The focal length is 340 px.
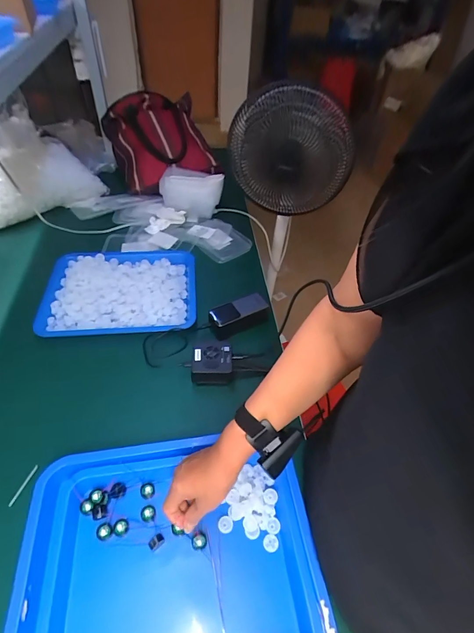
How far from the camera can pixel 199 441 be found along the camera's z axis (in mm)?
551

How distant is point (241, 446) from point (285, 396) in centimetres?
8.5

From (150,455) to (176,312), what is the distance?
315mm

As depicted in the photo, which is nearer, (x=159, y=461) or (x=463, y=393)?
(x=463, y=393)

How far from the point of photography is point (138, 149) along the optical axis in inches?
37.22

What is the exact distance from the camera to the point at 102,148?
0.976 metres

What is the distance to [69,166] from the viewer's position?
0.877 meters

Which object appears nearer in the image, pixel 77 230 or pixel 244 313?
pixel 244 313

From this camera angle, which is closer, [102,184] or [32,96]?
[32,96]

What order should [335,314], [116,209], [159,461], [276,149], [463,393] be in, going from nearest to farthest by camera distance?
1. [463,393]
2. [335,314]
3. [159,461]
4. [276,149]
5. [116,209]

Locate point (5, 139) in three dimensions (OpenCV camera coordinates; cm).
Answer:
(-57.6, -43.8, 84.5)

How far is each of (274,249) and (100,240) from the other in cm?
53.2

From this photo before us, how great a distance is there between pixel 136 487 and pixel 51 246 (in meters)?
0.627

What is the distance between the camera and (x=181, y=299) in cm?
77.8

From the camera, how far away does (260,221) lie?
104.6 cm

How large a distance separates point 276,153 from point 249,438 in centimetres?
65.7

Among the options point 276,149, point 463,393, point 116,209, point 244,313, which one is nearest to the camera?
point 463,393

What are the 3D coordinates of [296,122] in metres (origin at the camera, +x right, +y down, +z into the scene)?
(0.131, -0.427, 0.753)

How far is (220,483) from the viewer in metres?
0.429

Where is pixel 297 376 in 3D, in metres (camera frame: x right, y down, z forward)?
(0.074, 0.073, 0.417)

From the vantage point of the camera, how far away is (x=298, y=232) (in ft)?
5.856

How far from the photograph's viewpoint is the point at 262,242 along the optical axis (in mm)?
1092

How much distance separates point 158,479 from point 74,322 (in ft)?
1.206
